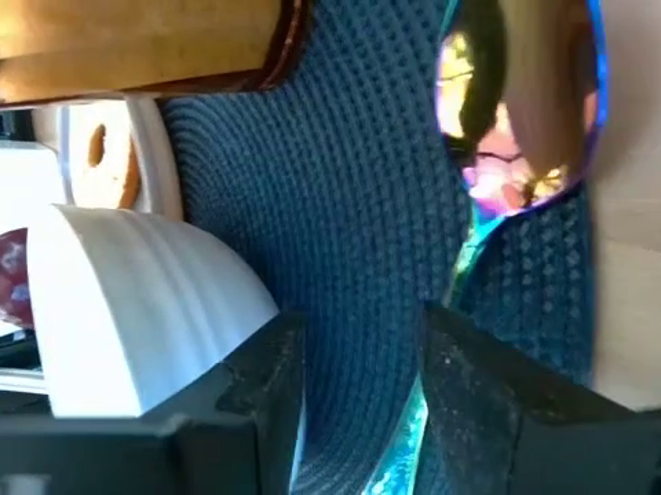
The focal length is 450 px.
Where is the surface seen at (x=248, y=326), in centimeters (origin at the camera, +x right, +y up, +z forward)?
(-2.4, -2.3, 13.1)

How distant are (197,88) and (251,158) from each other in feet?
0.17

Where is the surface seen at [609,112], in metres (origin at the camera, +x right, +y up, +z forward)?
(0.056, 0.027, 0.090)

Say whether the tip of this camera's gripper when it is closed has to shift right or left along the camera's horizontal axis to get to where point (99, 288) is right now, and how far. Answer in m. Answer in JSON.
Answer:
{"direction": "left", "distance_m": 0.067}

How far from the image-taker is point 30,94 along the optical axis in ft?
0.36

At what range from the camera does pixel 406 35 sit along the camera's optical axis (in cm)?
12.1

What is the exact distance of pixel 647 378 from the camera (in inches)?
3.66

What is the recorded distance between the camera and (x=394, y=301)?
0.14 m

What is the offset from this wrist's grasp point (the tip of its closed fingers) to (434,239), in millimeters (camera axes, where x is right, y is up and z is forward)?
(21, 20, 16)

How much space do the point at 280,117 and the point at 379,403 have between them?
10.9cm

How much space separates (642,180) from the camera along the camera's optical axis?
88 millimetres

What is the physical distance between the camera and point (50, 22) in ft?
0.34

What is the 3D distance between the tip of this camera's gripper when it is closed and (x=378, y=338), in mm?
40

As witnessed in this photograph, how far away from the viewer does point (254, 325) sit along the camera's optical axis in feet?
0.44

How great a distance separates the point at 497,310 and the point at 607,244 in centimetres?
3.1

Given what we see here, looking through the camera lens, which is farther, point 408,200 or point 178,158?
point 178,158

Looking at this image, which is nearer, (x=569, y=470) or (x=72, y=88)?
(x=569, y=470)

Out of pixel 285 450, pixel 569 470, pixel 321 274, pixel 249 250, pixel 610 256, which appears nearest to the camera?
pixel 569 470

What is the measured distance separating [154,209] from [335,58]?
0.12 m

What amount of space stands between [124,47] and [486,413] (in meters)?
0.12

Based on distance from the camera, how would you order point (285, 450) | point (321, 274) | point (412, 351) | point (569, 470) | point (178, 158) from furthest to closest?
point (178, 158) → point (321, 274) → point (412, 351) → point (285, 450) → point (569, 470)

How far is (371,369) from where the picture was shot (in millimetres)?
152

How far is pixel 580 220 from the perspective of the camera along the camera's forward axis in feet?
0.32

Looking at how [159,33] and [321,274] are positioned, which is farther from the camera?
[321,274]

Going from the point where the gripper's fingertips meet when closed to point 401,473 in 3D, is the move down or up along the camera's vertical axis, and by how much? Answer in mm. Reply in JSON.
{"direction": "down", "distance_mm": 55}

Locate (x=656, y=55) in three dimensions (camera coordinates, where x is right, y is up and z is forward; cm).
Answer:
(6.0, 3.5, 8.3)

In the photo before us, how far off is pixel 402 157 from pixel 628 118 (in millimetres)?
56
